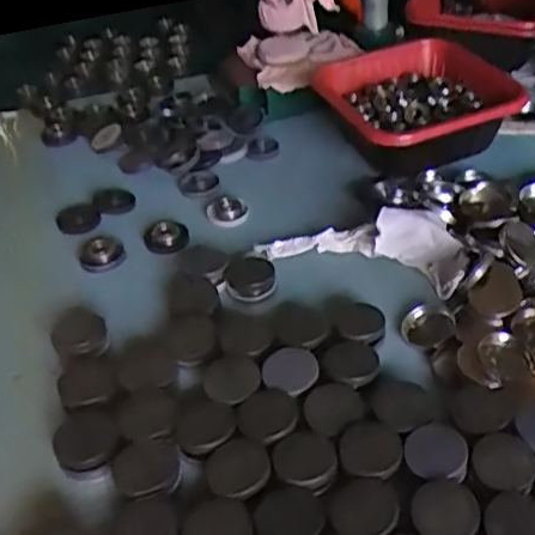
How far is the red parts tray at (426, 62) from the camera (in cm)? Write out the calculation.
Edges: (347, 137), (525, 89)
Actual size ~ 16.2 cm
Size in the image = sqrt((525 - 347)**2 + (137 - 89)**2) = 184 px
Focal length ~ 680 px
Distance = focal length * actual size / size in the image = 680 * 16.2 / 184 = 59.9 cm
